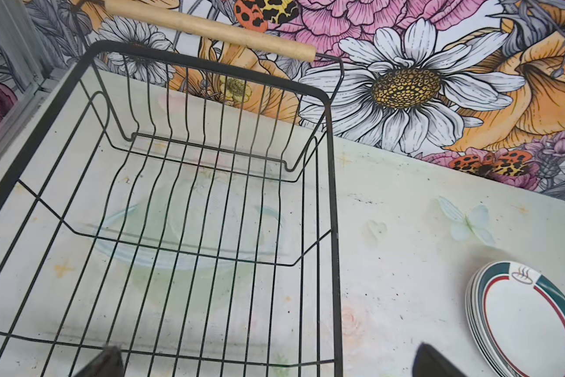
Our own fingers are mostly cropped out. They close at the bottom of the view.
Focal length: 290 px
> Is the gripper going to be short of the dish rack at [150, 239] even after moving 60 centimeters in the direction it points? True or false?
False
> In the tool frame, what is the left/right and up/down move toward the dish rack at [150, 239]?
Left: 16.2 centimeters, down: 14.8 centimeters
